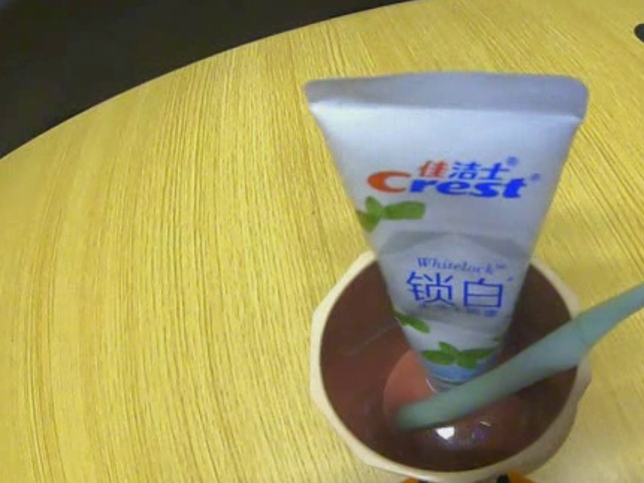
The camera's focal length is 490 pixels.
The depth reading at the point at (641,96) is 274 mm.
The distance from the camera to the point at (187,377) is 259 mm.
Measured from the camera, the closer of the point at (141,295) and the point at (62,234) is the point at (141,295).
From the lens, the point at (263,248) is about 287 mm away.
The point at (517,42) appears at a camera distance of 325 mm.
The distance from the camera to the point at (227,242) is 297 mm.
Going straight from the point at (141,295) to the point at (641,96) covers 378 mm.
